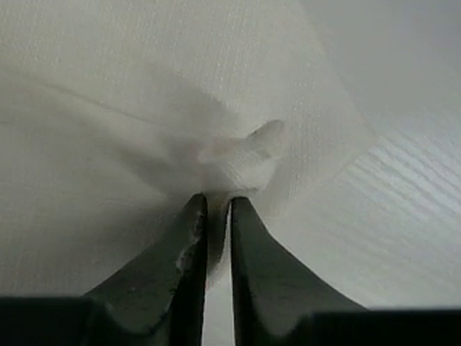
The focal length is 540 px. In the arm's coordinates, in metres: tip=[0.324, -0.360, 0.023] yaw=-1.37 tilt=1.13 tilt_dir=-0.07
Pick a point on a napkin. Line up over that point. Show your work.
Napkin: pixel (46, 11)
Spot straight below the gripper: (192, 207)
Gap right in the image ≈ -0.046 m
Gap up in the image ≈ 0.050 m
Image right, in the arm's axes = (cos(yaw), sin(yaw)) = (cos(-1.37), sin(-1.37)) = (0.199, -0.980)
Image up, in the arm's axes = (-sin(yaw), cos(yaw)) = (0.980, 0.199)
Move = gap right · image right + gap up · image up = -0.046 · (0.199, -0.980) + 0.050 · (0.980, 0.199) = (0.040, 0.055) m
New position = tip + move = (0.324, -0.360) + (0.040, 0.055) = (0.364, -0.305) m
Distance to move = √(0.040² + 0.055²) = 0.068 m
Lined up already (within 0.02 m)? 0.068 ≥ 0.02, so no
